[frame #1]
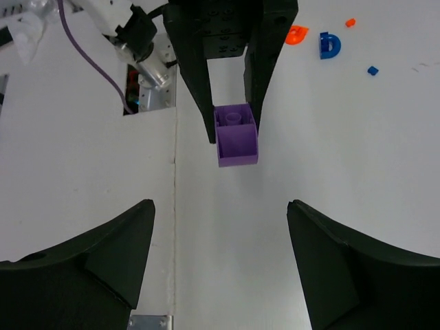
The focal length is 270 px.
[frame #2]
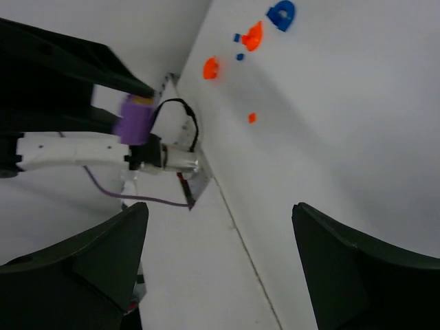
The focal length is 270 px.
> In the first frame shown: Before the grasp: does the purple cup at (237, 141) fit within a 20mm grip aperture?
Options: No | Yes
No
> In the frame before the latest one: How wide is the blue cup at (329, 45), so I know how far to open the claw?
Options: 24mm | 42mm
42mm
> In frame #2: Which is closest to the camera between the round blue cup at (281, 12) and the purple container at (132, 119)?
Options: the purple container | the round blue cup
the purple container
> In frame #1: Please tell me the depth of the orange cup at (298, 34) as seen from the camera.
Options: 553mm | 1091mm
553mm
